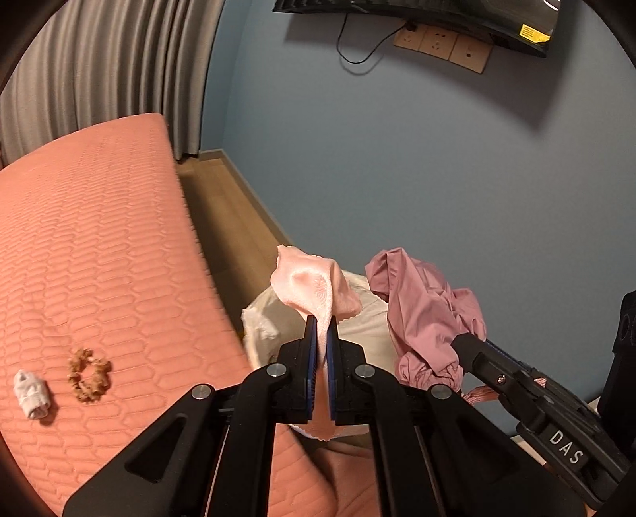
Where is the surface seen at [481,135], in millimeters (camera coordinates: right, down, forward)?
(325, -253, 374)

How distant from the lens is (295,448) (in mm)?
222

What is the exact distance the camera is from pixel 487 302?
1.539ft

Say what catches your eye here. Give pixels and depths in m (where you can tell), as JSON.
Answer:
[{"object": "white liner", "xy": [262, 318], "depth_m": 0.299}, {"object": "wooden floor strip", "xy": [226, 222], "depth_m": 1.138}, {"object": "pale pink cloth", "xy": [314, 284], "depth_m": 0.117}, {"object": "orange quilted bed", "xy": [99, 258]}, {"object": "small white rolled sock", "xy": [31, 394]}, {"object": "brown scrunchie", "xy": [88, 374]}]

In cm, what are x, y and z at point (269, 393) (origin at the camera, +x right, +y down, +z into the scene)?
(-1.6, 4.0, 6.4)

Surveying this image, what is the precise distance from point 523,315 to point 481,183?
1.004 feet

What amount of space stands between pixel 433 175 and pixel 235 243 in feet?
2.852

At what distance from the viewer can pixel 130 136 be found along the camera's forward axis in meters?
0.568

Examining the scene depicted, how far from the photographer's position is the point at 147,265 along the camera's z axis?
12.05 inches

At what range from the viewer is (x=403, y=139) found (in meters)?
0.524

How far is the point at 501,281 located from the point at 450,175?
0.858ft

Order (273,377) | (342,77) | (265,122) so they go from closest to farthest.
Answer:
1. (273,377)
2. (342,77)
3. (265,122)

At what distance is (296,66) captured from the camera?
71.0 cm

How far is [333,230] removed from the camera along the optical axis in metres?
0.836

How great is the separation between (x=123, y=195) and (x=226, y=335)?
39.9cm

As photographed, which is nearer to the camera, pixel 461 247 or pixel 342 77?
pixel 461 247

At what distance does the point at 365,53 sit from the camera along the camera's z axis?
490mm

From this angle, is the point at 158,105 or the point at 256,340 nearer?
the point at 256,340
